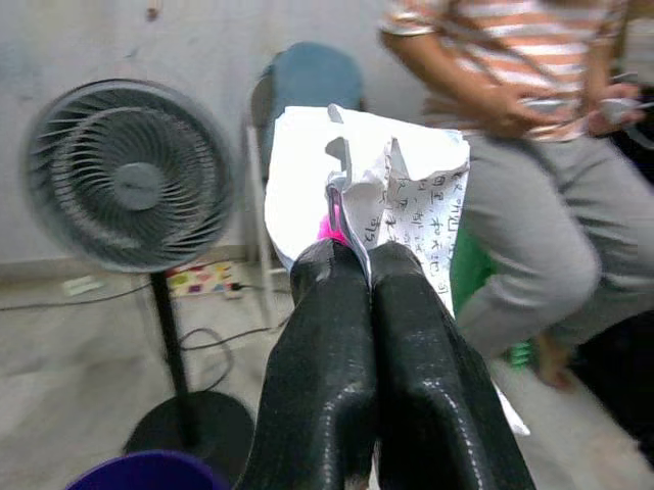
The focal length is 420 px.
Is the camera more than 9.2 centimetres away from the crumpled white paper at <394, 198>? Reply YES or NO. -> YES
Is the camera more than 26 centimetres away from the point at <61, 120>? Reply YES or NO. -> YES
Is the camera more than 140 centimetres away from the point at <47, 461>? Reply YES or NO. -> NO
Is the camera more than 210 centimetres away from the point at <54, 391>? Reply YES or NO. -> NO
Is the camera more than 100 centimetres away from the point at <134, 224>? Reply YES or NO. -> NO
Is the camera more than 3 centimetres away from the point at <388, 354>? Reply YES or NO. -> YES
what depth is the point at <17, 381> at -> Roughly 106.8 centimetres
